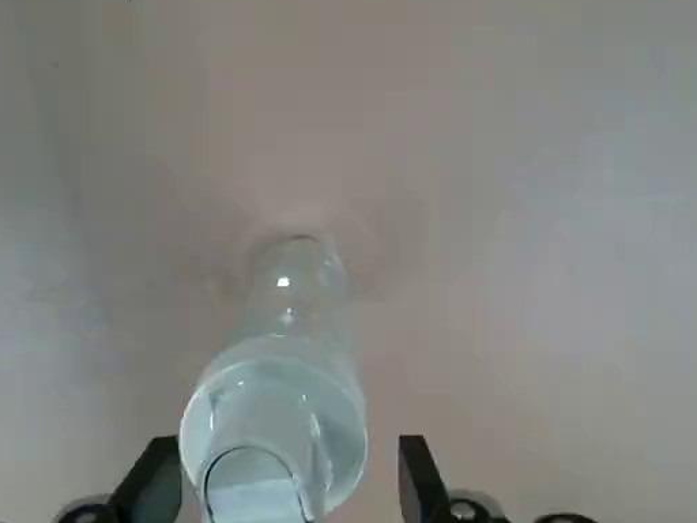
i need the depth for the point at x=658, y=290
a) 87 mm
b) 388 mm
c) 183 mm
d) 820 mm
b) 388 mm
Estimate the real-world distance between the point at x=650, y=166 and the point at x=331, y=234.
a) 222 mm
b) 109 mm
a) 222 mm
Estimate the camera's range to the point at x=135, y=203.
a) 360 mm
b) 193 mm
a) 360 mm
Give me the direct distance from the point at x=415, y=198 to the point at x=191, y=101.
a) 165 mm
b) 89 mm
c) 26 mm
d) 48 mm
a) 165 mm
